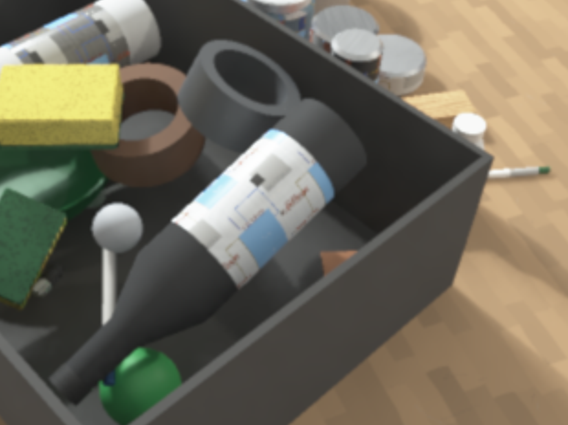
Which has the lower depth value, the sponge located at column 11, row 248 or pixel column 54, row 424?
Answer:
pixel column 54, row 424
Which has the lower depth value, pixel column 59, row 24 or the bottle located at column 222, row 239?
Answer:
the bottle located at column 222, row 239
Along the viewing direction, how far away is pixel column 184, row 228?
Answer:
0.64 m
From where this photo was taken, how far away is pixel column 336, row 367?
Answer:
0.71 m
